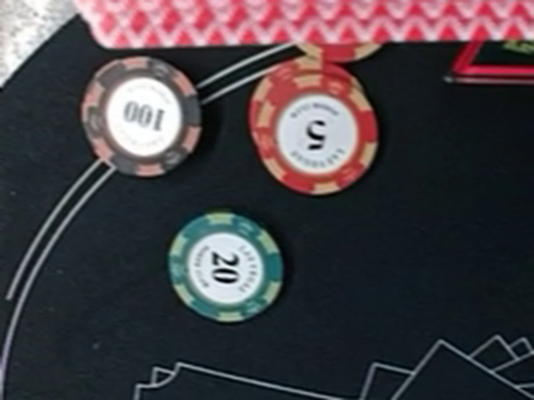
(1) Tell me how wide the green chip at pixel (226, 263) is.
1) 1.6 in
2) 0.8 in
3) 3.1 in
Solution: 1) 1.6 in
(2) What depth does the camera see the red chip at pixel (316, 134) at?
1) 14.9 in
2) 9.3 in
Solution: 2) 9.3 in
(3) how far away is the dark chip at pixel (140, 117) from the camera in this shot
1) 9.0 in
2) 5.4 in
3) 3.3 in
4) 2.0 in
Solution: 1) 9.0 in
